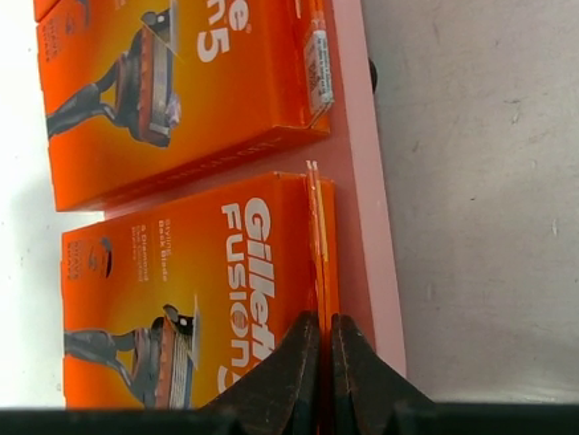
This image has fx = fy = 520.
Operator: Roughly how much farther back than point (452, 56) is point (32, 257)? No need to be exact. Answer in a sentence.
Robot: The range offset of point (32, 257) beyond point (452, 56) is 28 cm.
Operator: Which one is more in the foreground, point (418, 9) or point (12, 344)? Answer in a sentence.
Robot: Of point (418, 9) and point (12, 344), the lower depth value goes to point (418, 9).
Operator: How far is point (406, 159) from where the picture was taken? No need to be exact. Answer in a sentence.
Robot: Point (406, 159) has a depth from the camera of 18 cm.
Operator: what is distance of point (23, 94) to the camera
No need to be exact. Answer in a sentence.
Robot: Point (23, 94) appears at a camera distance of 45 cm.
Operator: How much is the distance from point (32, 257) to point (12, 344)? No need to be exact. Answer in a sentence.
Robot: The actual distance between point (32, 257) and point (12, 344) is close to 11 cm.
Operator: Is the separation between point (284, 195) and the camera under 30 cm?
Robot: Yes
